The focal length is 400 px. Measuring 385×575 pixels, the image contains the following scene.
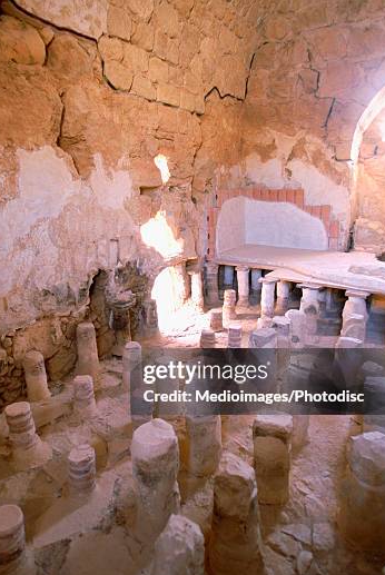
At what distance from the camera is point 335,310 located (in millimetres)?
4539

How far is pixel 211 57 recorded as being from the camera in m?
4.51

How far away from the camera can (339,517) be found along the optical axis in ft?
6.69

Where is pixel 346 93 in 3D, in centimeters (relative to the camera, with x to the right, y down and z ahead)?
(192, -242, 496)

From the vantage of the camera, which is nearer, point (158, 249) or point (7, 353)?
point (7, 353)

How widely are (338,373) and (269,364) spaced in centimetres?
48

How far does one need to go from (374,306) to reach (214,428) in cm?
270

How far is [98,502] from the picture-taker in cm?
219

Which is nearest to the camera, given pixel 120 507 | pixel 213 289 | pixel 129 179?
pixel 120 507

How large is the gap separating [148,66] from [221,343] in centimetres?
278

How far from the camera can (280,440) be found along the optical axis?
2083 mm

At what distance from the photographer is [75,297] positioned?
3.49 meters

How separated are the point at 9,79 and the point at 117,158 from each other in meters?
1.15

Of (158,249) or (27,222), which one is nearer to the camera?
(27,222)

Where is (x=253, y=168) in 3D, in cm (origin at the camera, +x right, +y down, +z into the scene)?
(86, -170, 566)

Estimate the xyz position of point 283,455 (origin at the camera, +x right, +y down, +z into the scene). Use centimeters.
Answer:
(46, 85, 209)

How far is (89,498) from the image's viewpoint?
2.20 metres

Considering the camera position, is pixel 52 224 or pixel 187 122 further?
pixel 187 122

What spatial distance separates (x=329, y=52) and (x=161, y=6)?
2.36 metres

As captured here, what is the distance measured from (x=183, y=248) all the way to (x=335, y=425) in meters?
2.72

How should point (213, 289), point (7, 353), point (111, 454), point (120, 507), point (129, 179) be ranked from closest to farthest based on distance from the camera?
point (120, 507)
point (111, 454)
point (7, 353)
point (129, 179)
point (213, 289)

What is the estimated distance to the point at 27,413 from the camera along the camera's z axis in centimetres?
245

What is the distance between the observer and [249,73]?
530 cm
